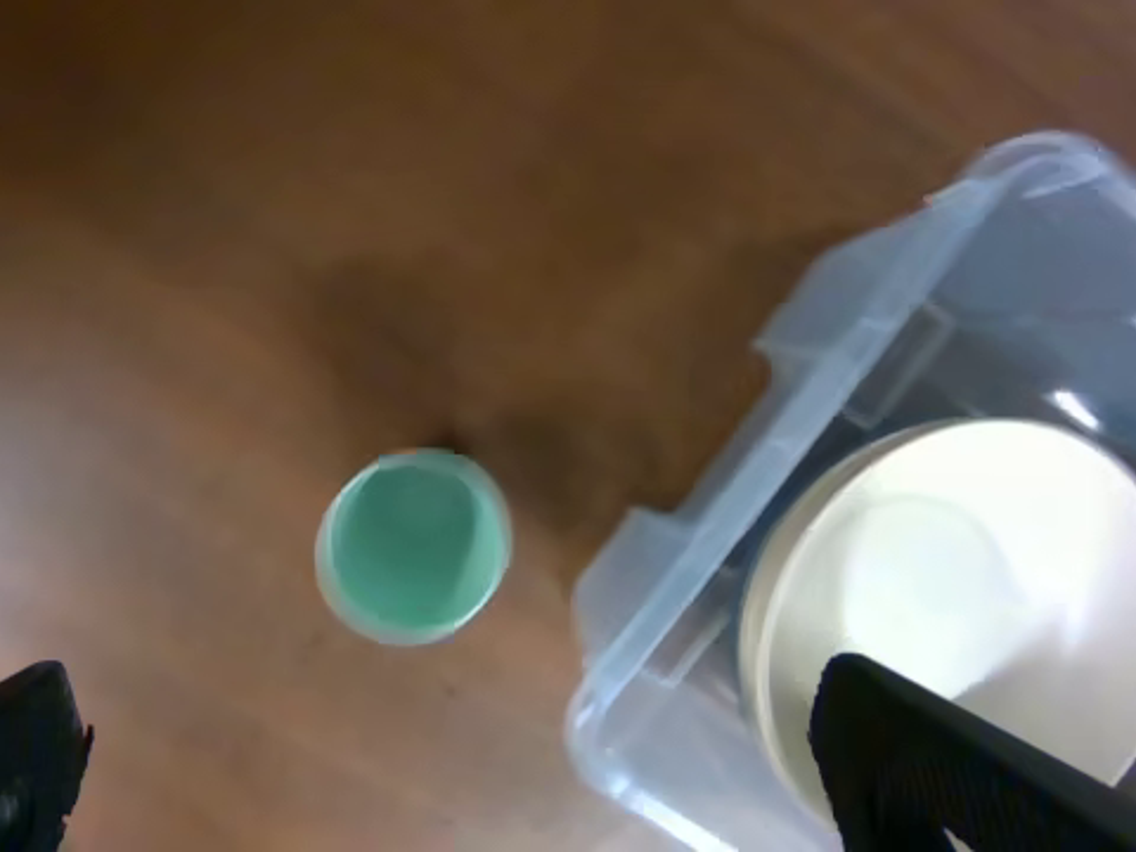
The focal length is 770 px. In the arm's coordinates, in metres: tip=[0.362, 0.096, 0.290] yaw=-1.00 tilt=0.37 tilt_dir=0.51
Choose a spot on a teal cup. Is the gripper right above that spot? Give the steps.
Teal cup: at (415, 533)
Going straight down, the gripper lands at: (442, 442)
Offset right in the picture ≈ -0.013 m
Offset up in the picture ≈ -0.041 m
Picture right, in the arm's axes = (cos(yaw), sin(yaw)) = (cos(-1.00), sin(-1.00)) = (0.540, -0.841)
Picture up, in the arm's axes = (-sin(yaw), cos(yaw)) = (0.841, 0.540)
Move = offset right · picture right + offset up · picture up = -0.013 · (0.540, -0.841) + (-0.041) · (0.841, 0.540) = (-0.042, -0.011) m
Target = tip + move = (0.362, 0.096) + (-0.042, -0.011) = (0.320, 0.085) m
Length of the move = √((-0.042)² + (-0.011)²) = 0.043 m
Lined up (within 0.02 m)? 0.043 ≥ 0.02, so no
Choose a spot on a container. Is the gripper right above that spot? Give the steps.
Container: at (1014, 306)
Going straight down, the gripper lands at: (442, 442)
Offset right in the picture ≈ 0.257 m
Offset up in the picture ≈ 0.069 m
Picture right, in the arm's axes = (cos(yaw), sin(yaw)) = (cos(-1.00), sin(-1.00)) = (0.540, -0.841)
Picture up, in the arm's axes = (-sin(yaw), cos(yaw)) = (0.841, 0.540)
Move = offset right · picture right + offset up · picture up = 0.257 · (0.540, -0.841) + 0.069 · (0.841, 0.540) = (0.197, -0.179) m
Target = tip + move = (0.362, 0.096) + (0.197, -0.179) = (0.559, -0.083) m
Length of the move = √(0.197² + (-0.179)²) = 0.266 m
Lined up (within 0.02 m)? 0.266 ≥ 0.02, so no
